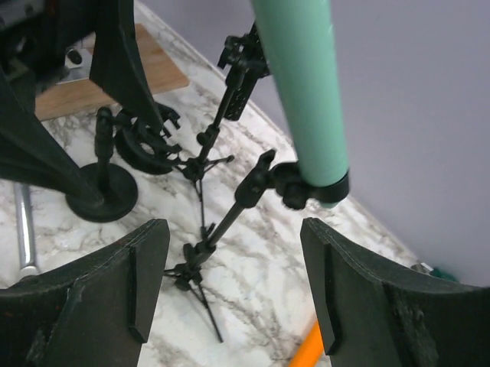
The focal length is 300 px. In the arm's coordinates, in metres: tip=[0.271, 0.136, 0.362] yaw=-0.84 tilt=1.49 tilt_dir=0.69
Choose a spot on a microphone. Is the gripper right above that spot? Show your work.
Microphone: at (302, 84)
Going straight down, the gripper lands at: (148, 333)
Error right in the image ≈ 0.017 m
Error up in the image ≈ 0.058 m
Image right, in the arm's axes = (cos(yaw), sin(yaw)) = (cos(-0.84), sin(-0.84)) = (0.667, -0.745)
Image up, in the arm's axes = (-sin(yaw), cos(yaw)) = (0.745, 0.667)
Move = error right × image right + error up × image up = 0.017 × (0.667, -0.745) + 0.058 × (0.745, 0.667) = (0.055, 0.026) m
Target = tip + move = (0.271, 0.136) + (0.055, 0.026) = (0.326, 0.162) m
Distance to move = √(0.055² + 0.026²) = 0.061 m
Lined up (within 0.02 m)? 0.061 ≥ 0.02, so no
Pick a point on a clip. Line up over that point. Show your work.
Clip: at (306, 187)
Going straight down, the gripper lands at: (148, 333)
Error right in the image ≈ 0.058 m
Error up in the image ≈ 0.049 m
Image right, in the arm's axes = (cos(yaw), sin(yaw)) = (cos(-0.84), sin(-0.84)) = (0.667, -0.745)
Image up, in the arm's axes = (-sin(yaw), cos(yaw)) = (0.745, 0.667)
Move = error right × image right + error up × image up = 0.058 × (0.667, -0.745) + 0.049 × (0.745, 0.667) = (0.075, -0.011) m
Target = tip + move = (0.271, 0.136) + (0.075, -0.011) = (0.346, 0.125) m
Distance to move = √(0.075² + (-0.011)²) = 0.076 m
Lined up to begin with (within 0.02 m)? 0.076 ≥ 0.02, so no
